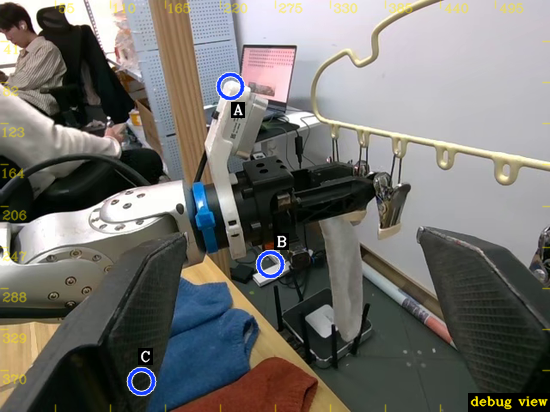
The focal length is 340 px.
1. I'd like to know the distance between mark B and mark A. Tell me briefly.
Roughly 119.1 cm in a straight line.
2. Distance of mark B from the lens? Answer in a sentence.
It's 135.8 cm away.
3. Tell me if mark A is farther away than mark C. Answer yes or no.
yes
